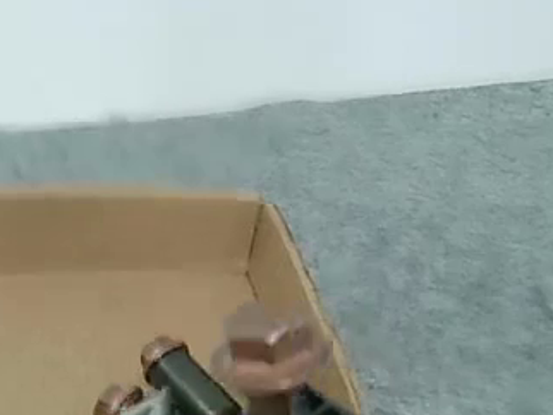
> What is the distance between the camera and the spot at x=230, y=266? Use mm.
387 mm
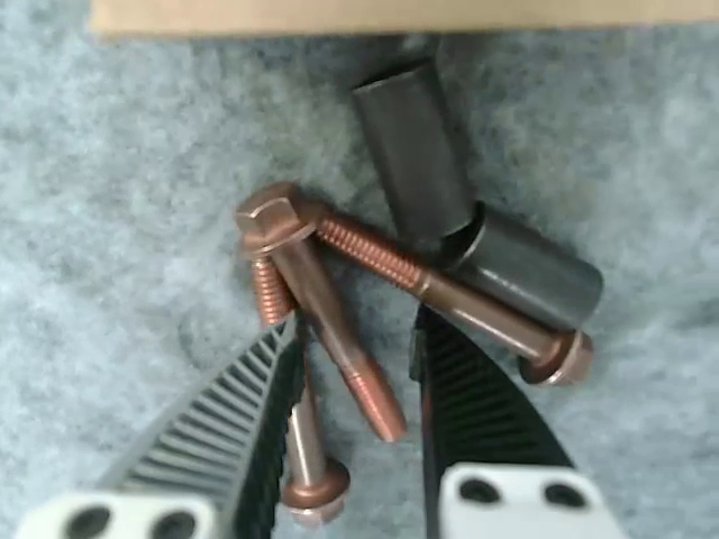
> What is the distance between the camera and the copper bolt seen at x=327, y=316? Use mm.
126 mm
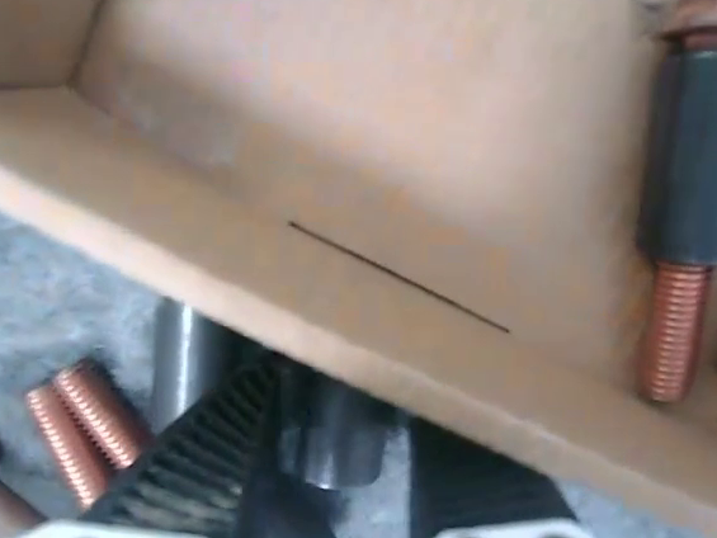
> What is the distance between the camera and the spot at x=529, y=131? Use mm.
115 mm
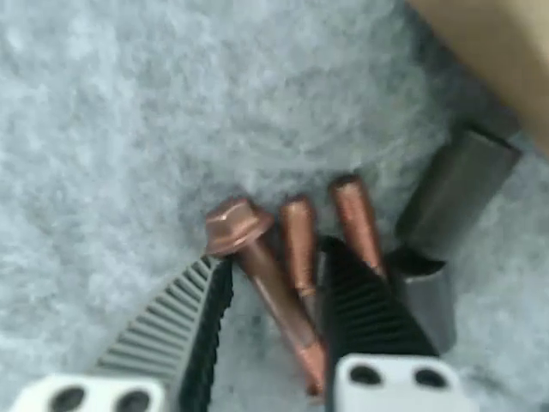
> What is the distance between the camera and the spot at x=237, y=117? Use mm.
107 mm
